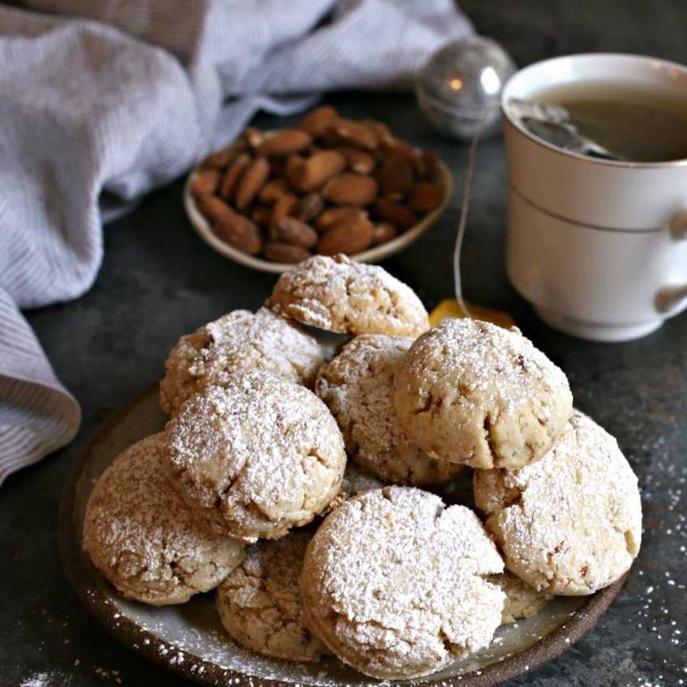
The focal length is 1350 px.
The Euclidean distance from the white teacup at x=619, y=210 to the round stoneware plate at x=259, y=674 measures 19.4 centimetres.
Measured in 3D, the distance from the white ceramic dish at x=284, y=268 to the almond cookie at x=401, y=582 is 17.4 centimetres.
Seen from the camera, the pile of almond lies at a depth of 51.9 centimetres.
